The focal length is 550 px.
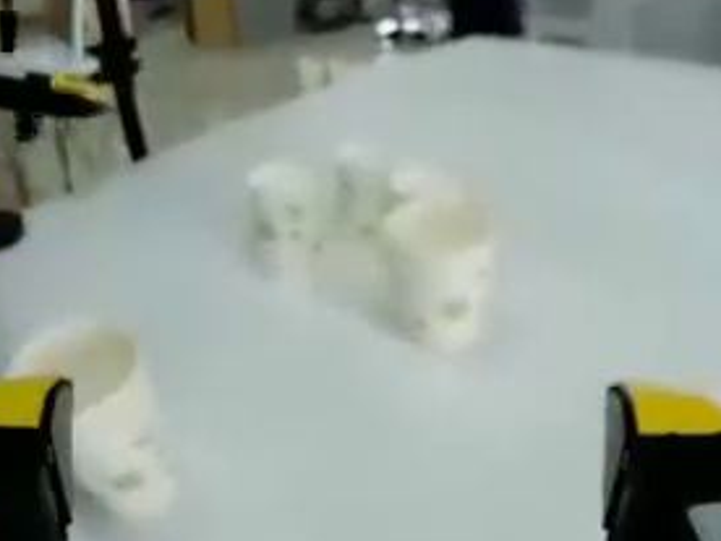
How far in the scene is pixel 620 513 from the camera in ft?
0.278

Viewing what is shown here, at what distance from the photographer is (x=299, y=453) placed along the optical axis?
0.313 metres

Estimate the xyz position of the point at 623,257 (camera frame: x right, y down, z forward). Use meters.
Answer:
(0.224, -0.002, 0.440)

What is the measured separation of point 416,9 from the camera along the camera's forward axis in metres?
5.224

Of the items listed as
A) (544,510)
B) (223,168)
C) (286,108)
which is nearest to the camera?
(544,510)

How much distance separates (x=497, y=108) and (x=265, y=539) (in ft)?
2.276

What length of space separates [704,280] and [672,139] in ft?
1.054

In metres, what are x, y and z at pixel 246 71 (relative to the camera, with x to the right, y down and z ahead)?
(-0.980, -1.686, 4.465)

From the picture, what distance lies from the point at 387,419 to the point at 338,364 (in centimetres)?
6.2

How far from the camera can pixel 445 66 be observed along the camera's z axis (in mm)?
1026

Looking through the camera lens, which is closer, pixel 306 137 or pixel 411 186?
pixel 411 186

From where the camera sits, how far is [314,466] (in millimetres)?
305

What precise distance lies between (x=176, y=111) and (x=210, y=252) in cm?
356.3

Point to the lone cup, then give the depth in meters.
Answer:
(97, 411), 0.224 meters

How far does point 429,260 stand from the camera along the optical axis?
1.092 feet

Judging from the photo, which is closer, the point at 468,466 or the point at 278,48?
the point at 468,466

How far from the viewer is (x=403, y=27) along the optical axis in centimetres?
508.1

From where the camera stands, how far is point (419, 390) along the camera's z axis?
348 millimetres
